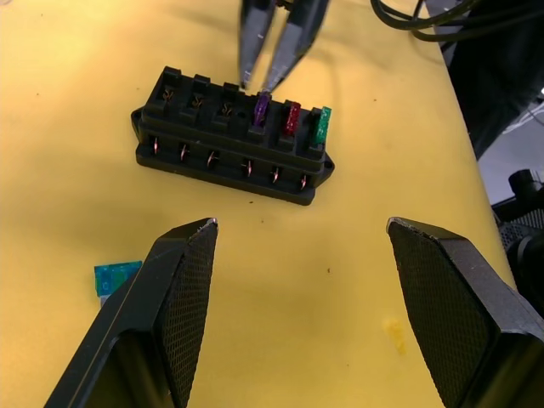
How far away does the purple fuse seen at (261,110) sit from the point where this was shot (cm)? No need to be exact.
Roughly 17 cm from the viewpoint.
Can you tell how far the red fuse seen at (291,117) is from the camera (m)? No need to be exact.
Maybe 0.18 m.
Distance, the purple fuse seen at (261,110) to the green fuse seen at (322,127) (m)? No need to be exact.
About 0.03 m, straight-line.
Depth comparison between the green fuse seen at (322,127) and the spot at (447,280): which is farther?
Farther: the green fuse seen at (322,127)
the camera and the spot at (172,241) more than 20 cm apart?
No.
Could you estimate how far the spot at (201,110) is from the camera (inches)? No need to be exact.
Approximately 7 in.
